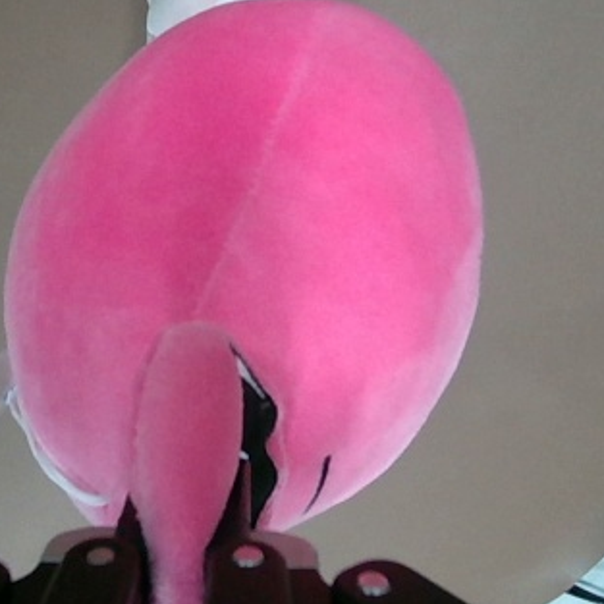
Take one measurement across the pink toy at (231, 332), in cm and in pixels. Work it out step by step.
Actual span ≈ 12.2 cm
Edges: (38, 174), (391, 462)
Apparent span = sqrt((391 - 38)^2 + (462 - 174)^2) = 456 px
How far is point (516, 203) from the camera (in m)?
0.583
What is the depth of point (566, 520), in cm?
75.8
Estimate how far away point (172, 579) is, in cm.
12.3
